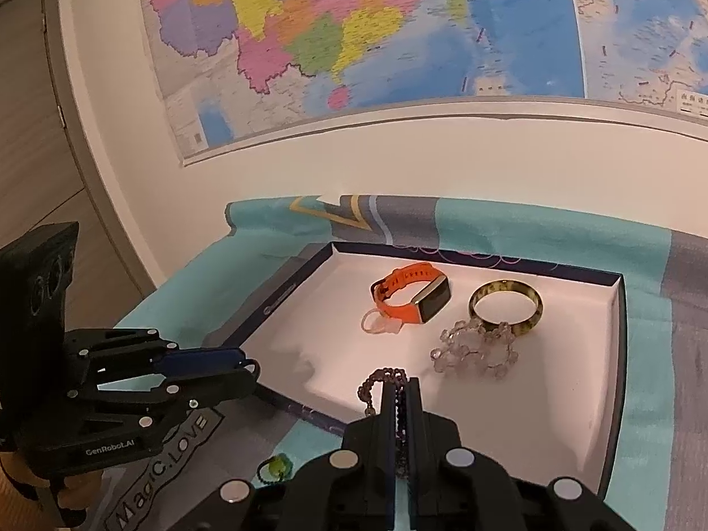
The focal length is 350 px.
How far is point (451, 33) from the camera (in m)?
0.25
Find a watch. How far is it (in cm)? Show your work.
Pixel: (433, 296)
Edge pixels: (382, 313), (444, 274)
Size in the image = √((444 − 382)² + (313 − 274)²) = 73 px
Real size ≈ 6.2 cm
Depth = focal length × real size / size in the image = 350 × 6.2 / 73 = 29.7 cm
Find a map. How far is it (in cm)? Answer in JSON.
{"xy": [276, 21], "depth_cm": 31.4}
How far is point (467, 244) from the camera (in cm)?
37.4
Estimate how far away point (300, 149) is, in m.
0.44
